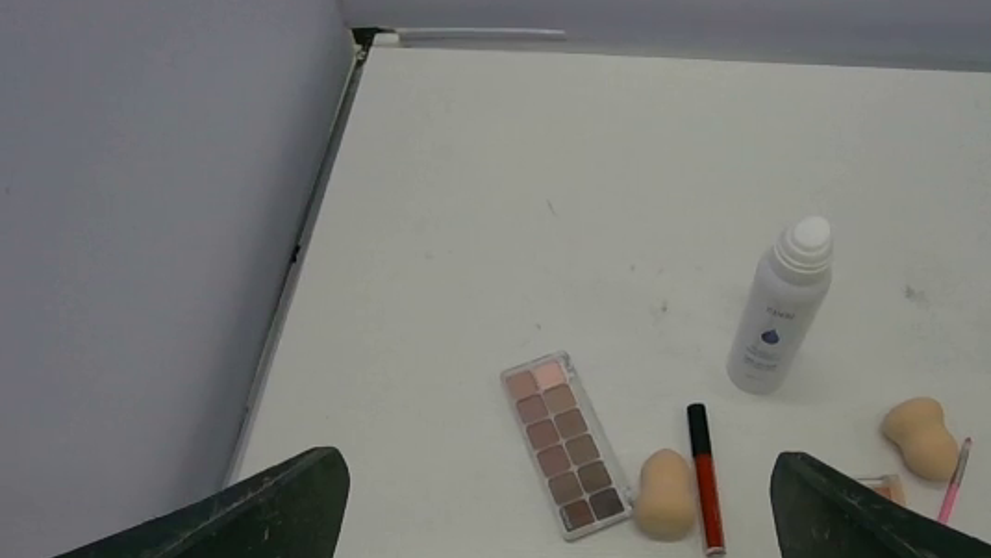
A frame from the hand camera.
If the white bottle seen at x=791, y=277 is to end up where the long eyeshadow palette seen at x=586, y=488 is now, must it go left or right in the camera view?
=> Left.
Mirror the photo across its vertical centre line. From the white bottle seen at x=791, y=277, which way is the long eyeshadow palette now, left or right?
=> Right.
